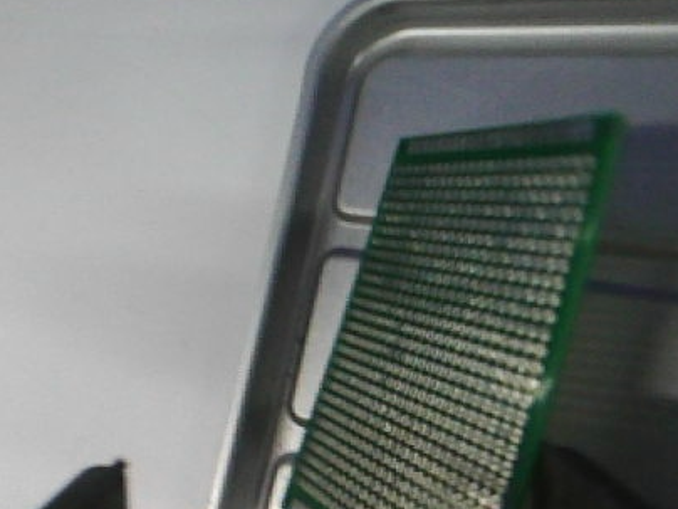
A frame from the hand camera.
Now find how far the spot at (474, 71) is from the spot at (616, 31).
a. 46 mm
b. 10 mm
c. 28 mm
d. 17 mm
c

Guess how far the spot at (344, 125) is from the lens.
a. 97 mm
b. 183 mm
b

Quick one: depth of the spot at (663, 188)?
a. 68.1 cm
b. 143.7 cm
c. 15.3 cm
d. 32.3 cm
c

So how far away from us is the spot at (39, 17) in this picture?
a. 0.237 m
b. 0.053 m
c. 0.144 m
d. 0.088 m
a

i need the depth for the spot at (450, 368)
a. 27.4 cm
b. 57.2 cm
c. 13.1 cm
c

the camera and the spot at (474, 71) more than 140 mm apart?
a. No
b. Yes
b

